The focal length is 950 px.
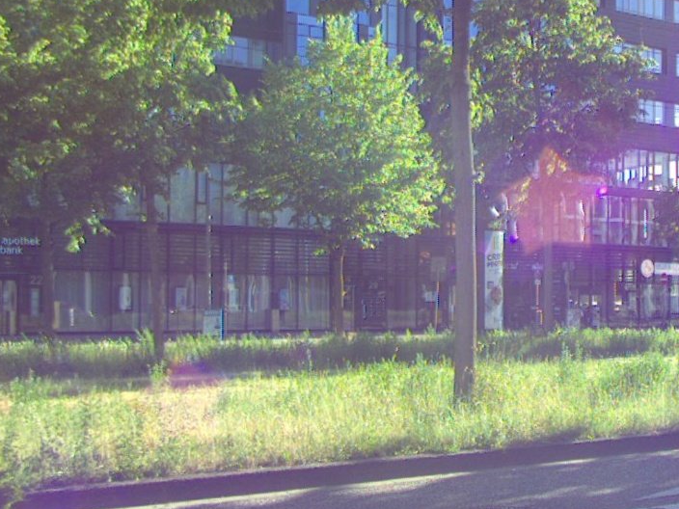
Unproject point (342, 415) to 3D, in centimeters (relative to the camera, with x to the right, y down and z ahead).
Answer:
(4, 146, 893)

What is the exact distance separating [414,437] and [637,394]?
12.6 feet

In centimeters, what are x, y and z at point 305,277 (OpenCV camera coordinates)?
(-169, 112, 4904)

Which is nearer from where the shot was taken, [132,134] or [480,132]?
[132,134]

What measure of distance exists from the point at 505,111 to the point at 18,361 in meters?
12.3

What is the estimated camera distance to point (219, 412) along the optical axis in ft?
31.2

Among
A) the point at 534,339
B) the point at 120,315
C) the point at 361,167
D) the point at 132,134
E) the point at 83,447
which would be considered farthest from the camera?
the point at 120,315

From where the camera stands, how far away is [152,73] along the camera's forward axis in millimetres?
19768

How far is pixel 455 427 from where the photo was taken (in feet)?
28.7

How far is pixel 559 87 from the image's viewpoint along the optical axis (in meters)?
22.3

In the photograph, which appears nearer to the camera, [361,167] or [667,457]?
[667,457]

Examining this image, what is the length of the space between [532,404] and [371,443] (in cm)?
214

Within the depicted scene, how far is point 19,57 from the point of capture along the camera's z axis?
1033 inches

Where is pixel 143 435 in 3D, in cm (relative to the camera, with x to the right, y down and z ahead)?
(-164, 146, 811)

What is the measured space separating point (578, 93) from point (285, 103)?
1310 cm

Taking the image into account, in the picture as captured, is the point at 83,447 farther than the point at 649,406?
No

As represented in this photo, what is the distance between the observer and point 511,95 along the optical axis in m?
22.7

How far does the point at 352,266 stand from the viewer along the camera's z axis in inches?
1951

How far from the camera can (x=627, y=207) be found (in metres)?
59.1

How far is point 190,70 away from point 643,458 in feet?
46.7

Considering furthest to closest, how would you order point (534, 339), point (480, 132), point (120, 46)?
point (480, 132) → point (534, 339) → point (120, 46)

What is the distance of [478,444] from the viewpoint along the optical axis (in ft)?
27.2

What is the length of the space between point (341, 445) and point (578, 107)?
18.5 meters
